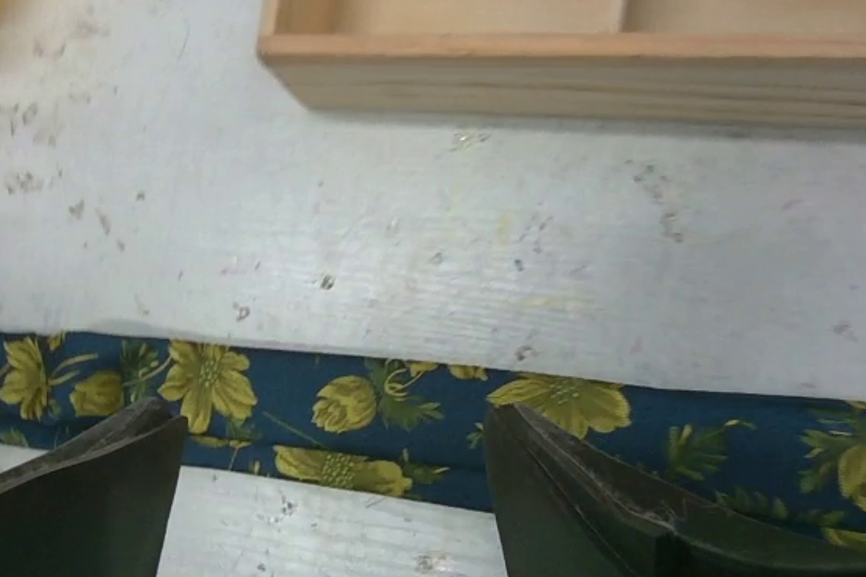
Give me the fingertip distance to the wooden tray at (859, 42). -> 16.3 cm
